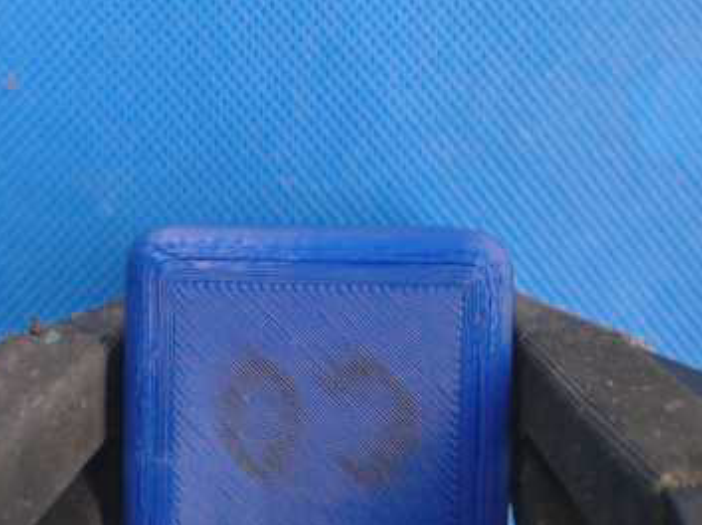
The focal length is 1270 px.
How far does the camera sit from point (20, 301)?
0.567ft

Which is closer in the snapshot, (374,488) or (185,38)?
(374,488)

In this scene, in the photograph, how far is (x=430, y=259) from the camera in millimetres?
134

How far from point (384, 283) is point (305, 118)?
0.150 ft

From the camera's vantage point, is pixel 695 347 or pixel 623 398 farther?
pixel 695 347

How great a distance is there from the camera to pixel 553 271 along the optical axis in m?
0.176

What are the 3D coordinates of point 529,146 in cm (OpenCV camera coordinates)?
(2.4, -1.6, 17.4)

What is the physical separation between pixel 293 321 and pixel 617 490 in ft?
0.135

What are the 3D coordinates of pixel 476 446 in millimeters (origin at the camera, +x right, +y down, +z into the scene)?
(13, 20, 135)

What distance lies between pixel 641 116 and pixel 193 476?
81mm

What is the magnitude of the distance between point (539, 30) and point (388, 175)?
1.11 inches

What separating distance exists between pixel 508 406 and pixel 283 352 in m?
0.025

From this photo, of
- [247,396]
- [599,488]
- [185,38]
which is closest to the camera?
[599,488]

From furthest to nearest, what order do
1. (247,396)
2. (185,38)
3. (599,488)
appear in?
(185,38) > (247,396) > (599,488)

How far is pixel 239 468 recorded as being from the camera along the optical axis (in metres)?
0.134

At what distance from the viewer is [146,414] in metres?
0.133

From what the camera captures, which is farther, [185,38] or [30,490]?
[185,38]

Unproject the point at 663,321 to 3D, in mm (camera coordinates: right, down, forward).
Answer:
(43, 8, 177)

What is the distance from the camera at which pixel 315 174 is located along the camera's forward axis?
173mm

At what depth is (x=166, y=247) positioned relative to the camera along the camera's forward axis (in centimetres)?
13.3

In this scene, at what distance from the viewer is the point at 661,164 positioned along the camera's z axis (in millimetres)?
175

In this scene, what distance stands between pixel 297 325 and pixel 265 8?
0.055 meters

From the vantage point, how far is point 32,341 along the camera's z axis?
0.443ft
